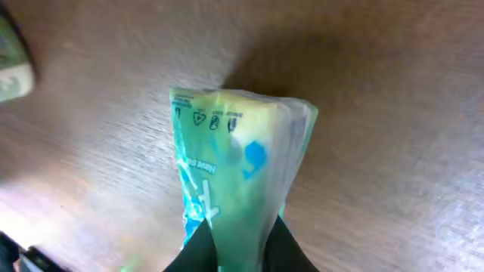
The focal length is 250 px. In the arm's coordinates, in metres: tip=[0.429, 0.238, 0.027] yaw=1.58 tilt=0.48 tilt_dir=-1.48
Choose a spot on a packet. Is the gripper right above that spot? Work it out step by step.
Packet: pixel (234, 174)
Spot straight below the gripper: (270, 179)
Gap right in the image ≈ 0.005 m (as if seen from straight overhead; perspective puts the point's pixel left of the landing spot)
Gap up in the image ≈ 0.034 m
Image right, in the arm's axes = (cos(yaw), sin(yaw)) = (cos(1.58), sin(1.58)) = (-0.009, 1.000)
Image up, in the arm's axes = (-sin(yaw), cos(yaw)) = (-1.000, -0.009)
Move = gap right × image right + gap up × image up = 0.005 × (-0.009, 1.000) + 0.034 × (-1.000, -0.009) = (-0.034, 0.005) m
New position = tip + move = (0.429, 0.238) + (-0.034, 0.005) = (0.395, 0.243) m
Distance to move = √((-0.034)² + 0.005²) = 0.034 m
Lined up (within 0.02 m)? 0.034 ≥ 0.02, so no
